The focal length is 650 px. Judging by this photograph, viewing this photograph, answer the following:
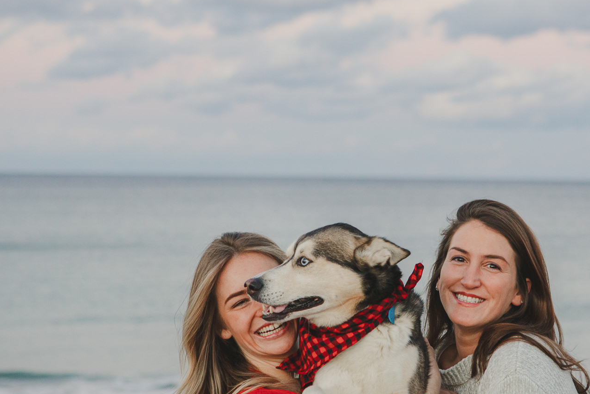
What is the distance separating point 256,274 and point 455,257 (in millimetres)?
1003

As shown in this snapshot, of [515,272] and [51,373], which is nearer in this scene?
[515,272]

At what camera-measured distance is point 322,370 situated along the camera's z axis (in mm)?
2936

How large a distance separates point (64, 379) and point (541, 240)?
3014 cm

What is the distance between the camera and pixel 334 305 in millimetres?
3031

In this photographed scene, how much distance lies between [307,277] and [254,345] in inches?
20.6

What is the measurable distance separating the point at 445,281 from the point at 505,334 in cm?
48

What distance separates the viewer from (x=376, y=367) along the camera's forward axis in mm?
2822

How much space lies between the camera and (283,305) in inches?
117

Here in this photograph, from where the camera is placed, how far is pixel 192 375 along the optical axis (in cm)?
324

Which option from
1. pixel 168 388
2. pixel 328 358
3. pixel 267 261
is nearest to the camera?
pixel 328 358

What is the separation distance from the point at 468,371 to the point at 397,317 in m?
0.44

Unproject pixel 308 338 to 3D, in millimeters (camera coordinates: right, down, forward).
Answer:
(67, 662, 3014)

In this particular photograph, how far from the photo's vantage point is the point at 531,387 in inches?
96.2

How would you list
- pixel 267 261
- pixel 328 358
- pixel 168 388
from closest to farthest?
pixel 328 358, pixel 267 261, pixel 168 388

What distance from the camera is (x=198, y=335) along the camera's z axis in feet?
10.7

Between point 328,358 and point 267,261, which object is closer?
point 328,358

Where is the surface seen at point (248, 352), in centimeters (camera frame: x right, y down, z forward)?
(-23, 80, 336)

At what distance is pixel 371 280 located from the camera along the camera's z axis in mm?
3048

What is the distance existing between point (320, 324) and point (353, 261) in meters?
0.33

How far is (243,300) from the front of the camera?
3.21 meters

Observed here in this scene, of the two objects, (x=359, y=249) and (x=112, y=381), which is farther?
(x=112, y=381)

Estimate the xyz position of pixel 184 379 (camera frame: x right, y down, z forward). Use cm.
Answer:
(-54, 91, 327)
